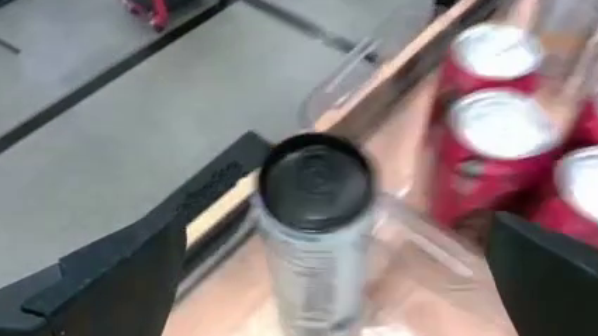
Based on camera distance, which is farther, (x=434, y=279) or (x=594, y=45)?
(x=594, y=45)

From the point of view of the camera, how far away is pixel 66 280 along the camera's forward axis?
0.070m

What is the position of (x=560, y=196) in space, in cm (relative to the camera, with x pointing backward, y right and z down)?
(-23.7, 13.6, 1.5)

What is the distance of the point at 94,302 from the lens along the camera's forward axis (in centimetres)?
6.9

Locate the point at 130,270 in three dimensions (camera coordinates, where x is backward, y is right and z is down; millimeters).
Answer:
(-79, -29, 18)

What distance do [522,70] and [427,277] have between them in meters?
0.159

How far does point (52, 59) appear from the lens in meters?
1.884

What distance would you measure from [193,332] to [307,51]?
64.07 inches

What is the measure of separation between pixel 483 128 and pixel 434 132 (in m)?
0.089

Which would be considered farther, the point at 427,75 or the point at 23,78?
the point at 23,78

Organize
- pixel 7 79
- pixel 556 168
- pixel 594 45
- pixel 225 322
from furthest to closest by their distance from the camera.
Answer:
pixel 7 79 → pixel 594 45 → pixel 225 322 → pixel 556 168

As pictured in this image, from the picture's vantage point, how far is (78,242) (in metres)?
1.362

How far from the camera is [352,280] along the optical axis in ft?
0.755

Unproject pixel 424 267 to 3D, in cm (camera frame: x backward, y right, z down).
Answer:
(-34.4, 9.4, 7.5)

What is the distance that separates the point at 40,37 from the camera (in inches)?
78.15

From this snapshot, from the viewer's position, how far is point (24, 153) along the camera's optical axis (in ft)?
5.181

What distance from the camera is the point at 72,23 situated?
2.040 meters

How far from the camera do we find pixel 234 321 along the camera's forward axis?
1.065 feet

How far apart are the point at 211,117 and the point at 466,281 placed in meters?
1.395

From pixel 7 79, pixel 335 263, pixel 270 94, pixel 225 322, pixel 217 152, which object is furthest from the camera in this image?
pixel 7 79

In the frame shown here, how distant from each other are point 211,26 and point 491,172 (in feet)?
6.177

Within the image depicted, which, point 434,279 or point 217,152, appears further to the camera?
point 217,152

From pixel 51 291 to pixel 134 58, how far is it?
6.449 ft
